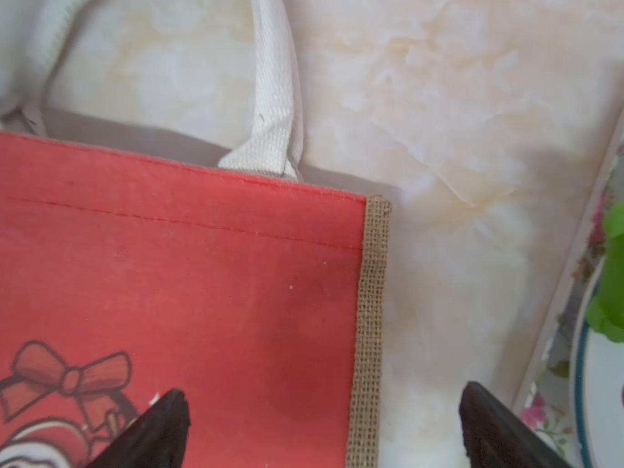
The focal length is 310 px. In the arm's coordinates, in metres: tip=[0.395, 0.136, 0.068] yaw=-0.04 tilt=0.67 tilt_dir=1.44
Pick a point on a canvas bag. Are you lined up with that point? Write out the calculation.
Canvas bag: pixel (106, 278)
Going straight down, the gripper lands at: (319, 375)
Offset right in the image ≈ -0.088 m
Offset up in the image ≈ 0.038 m
Image right, in the arm's axes = (cos(yaw), sin(yaw)) = (cos(-0.04), sin(-0.04)) = (0.999, -0.040)
Image up, in the arm's axes = (-sin(yaw), cos(yaw)) = (0.040, 0.999)
Move = offset right * image right + offset up * image up = -0.088 * (0.999, -0.040) + 0.038 * (0.040, 0.999) = (-0.086, 0.041) m
New position = tip + move = (0.395, 0.136) + (-0.086, 0.041) = (0.309, 0.177) m
Length of the move = sqrt((-0.086)^2 + 0.041^2) = 0.095 m
Lined up (within 0.02 m)? 0.095 >= 0.02, so no
